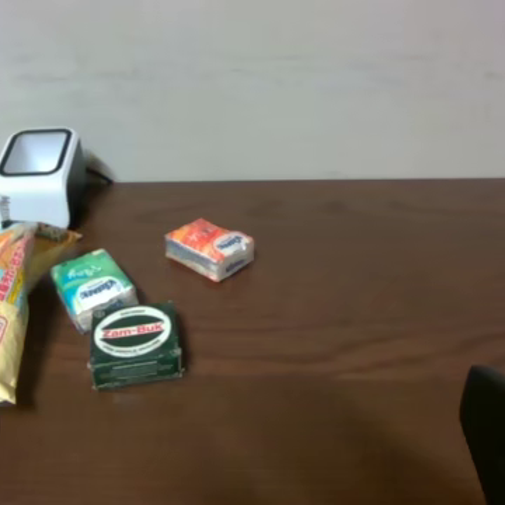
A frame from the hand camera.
1. Please report the left/right offset of the round label seen at (132, 331) from the gripper. [millimetres] A rough figure will do. Leave out the unit. Use signs: + is left.
64
2. How much does the wrist need to advance for the fingertips to be even with the round label seen at (132, 331)? [millimetres] A rough figure will do. Leave out the unit.
201
